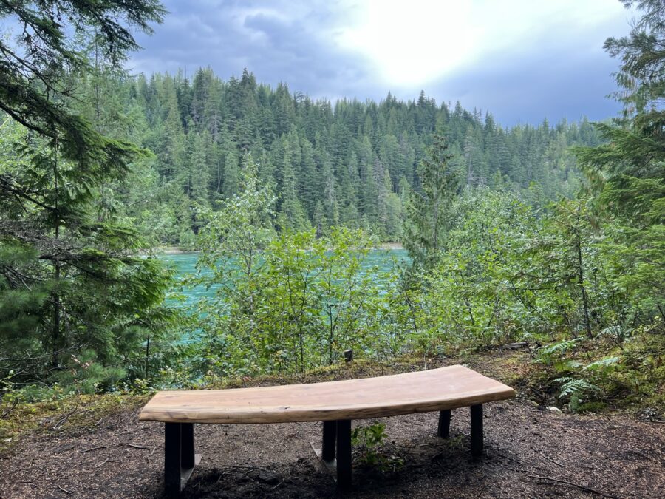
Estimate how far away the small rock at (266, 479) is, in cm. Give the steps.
Endpoints: (257, 475), (279, 480)
True size ≈ 12.5 cm
Apparent size = √((279 − 257)² + (480 − 475)²) = 23 px
Focal length ≈ 410 px
Distance from the camera = focal length × true size / apparent size = 410 × 12.5 / 23 = 222.8 cm
